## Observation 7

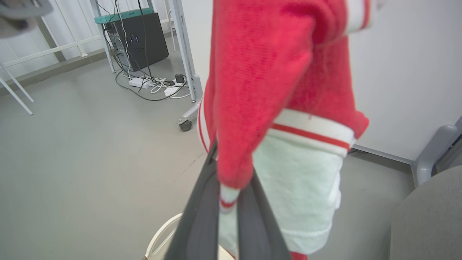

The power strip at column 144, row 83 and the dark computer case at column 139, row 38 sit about 0.55 m from each other.
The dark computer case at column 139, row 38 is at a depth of 1.65 m.
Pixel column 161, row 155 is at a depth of 0.81 m.
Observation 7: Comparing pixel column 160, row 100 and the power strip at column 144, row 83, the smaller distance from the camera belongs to pixel column 160, row 100.
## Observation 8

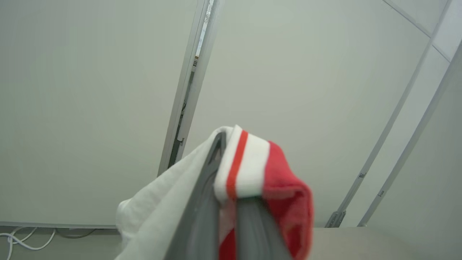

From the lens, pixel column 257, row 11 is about 0.55 m away.
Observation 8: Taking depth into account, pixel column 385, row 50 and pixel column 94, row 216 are 1.38 m apart.
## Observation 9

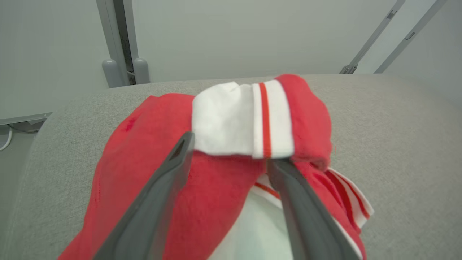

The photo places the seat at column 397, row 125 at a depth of 0.32 m.
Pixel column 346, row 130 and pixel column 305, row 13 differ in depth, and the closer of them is pixel column 346, row 130.
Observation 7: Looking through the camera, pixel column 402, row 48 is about 0.44 m away.
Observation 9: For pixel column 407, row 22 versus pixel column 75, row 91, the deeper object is pixel column 407, row 22.
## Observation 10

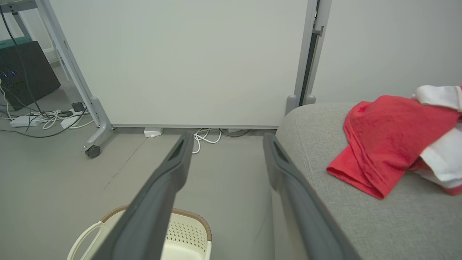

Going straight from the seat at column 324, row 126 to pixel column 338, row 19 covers 0.45 m.
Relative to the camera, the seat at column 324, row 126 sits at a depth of 0.36 m.
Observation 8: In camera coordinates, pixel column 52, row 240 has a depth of 0.62 m.
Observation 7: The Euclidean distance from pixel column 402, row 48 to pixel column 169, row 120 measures 1.01 m.
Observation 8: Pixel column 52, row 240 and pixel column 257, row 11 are 1.10 m apart.
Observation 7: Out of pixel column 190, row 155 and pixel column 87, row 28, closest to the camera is pixel column 190, row 155.
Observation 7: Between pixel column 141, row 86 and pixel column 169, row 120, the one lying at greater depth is pixel column 141, row 86.
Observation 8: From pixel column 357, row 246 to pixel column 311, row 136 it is 0.44 m.
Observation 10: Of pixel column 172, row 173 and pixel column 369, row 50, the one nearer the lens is pixel column 172, row 173.
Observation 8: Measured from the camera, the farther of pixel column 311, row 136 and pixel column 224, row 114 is pixel column 311, row 136.
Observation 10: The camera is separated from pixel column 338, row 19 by 0.57 m.
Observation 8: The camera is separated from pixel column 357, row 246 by 0.59 m.
